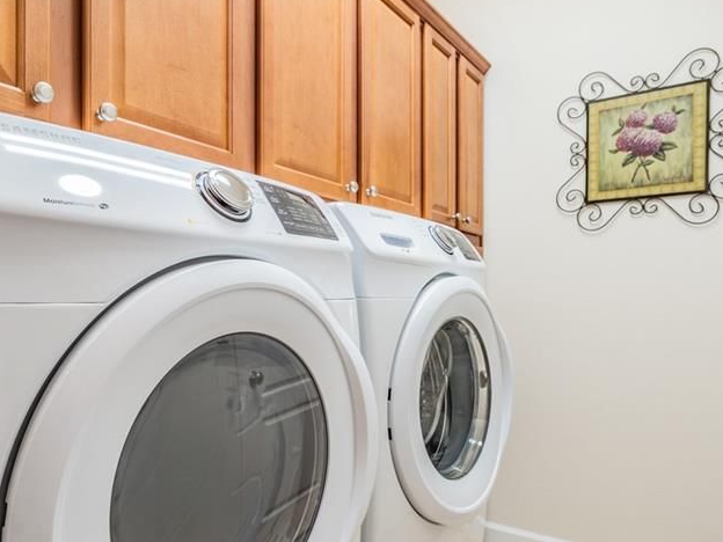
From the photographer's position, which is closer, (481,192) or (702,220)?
(702,220)

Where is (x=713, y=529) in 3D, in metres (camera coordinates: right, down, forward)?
(1.28, 0.95, 1.94)

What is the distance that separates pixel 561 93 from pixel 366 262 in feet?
5.37

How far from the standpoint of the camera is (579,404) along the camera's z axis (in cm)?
221

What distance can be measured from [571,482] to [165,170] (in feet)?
6.95

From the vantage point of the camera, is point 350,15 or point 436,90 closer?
point 350,15

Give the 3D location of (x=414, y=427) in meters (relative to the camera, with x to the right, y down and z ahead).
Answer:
(0.11, 0.34, 1.13)

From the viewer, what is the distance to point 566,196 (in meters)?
2.29

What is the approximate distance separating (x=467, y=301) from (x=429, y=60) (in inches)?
41.7

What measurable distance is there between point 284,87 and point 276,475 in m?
0.91

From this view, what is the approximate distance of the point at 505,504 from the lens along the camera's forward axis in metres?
2.34

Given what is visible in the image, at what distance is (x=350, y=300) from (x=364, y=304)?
4.0 inches

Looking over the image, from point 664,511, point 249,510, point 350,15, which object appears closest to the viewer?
point 249,510

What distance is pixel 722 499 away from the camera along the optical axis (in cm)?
194

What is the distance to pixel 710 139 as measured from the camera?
204 centimetres

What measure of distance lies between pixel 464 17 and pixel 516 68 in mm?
363

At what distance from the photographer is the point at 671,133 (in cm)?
210

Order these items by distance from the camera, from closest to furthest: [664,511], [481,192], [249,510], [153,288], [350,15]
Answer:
[153,288], [249,510], [350,15], [664,511], [481,192]

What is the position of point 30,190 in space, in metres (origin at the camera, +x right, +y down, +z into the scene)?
(-0.34, -0.08, 0.55)

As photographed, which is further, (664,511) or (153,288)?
(664,511)

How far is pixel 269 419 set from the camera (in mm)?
834

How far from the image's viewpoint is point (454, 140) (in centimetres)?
222

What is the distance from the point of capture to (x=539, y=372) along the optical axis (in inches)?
90.4
